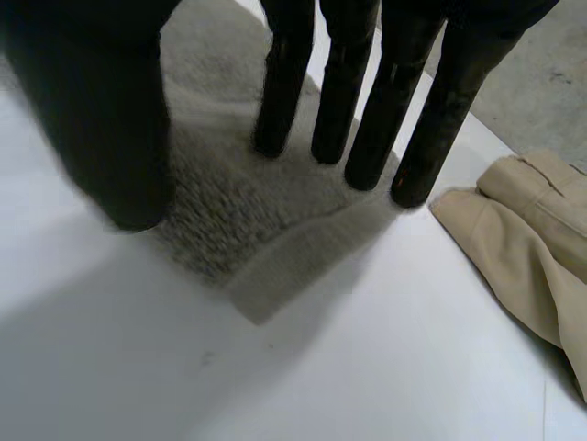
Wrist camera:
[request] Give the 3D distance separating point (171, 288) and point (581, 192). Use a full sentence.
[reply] The straight-line distance between point (171, 288) and point (581, 192) is 27.5 cm.
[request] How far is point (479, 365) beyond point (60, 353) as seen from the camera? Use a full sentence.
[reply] The distance from the camera to point (479, 365) exceeds that to point (60, 353) by 8.5 cm.
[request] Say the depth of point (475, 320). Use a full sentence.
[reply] The photo places point (475, 320) at a depth of 20.3 cm.
